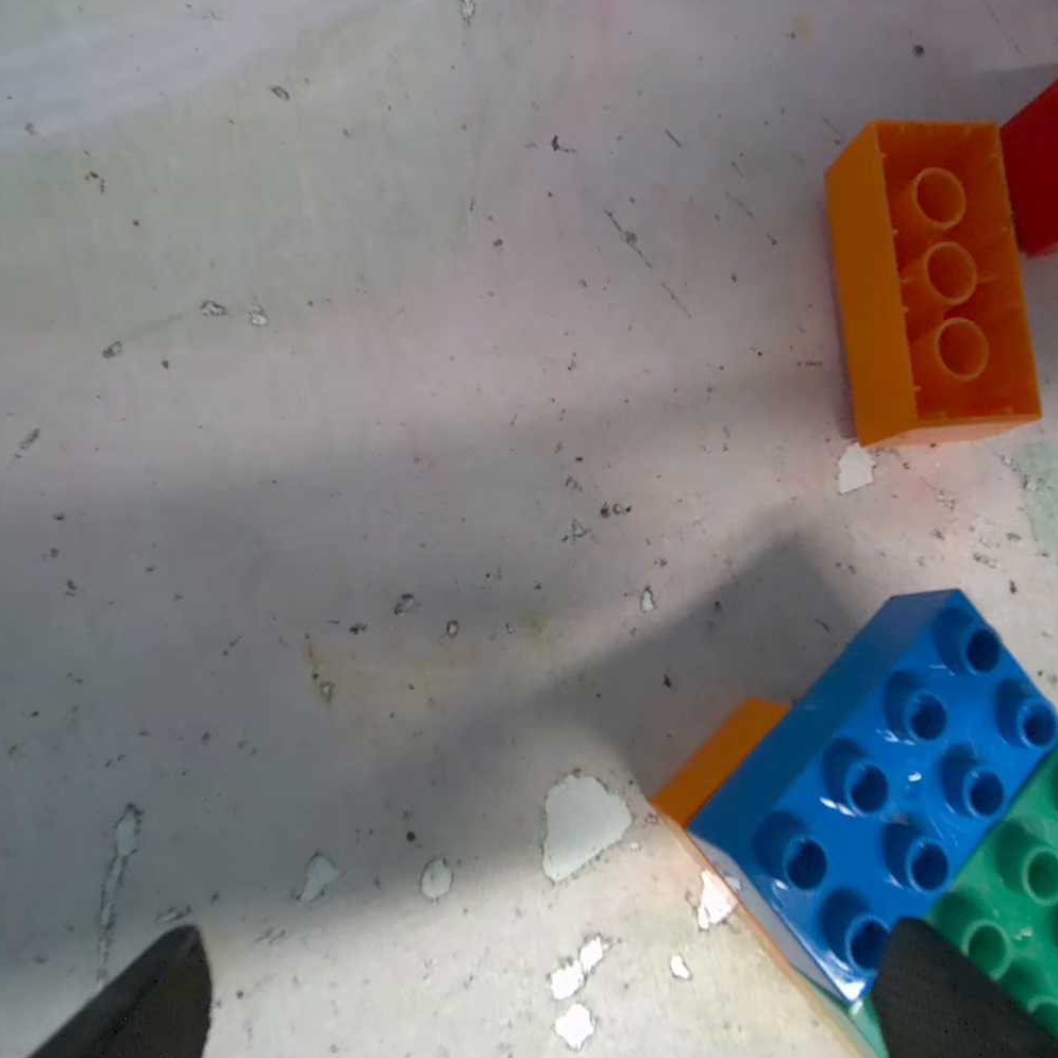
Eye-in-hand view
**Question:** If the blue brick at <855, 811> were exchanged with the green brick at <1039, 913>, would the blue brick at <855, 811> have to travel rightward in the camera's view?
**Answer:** yes

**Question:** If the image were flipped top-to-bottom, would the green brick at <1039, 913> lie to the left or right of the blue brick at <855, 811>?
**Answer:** right

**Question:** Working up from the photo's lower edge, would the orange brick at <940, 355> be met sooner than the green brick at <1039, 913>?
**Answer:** no

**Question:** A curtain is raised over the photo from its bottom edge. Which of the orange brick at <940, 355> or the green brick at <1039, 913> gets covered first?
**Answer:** the green brick

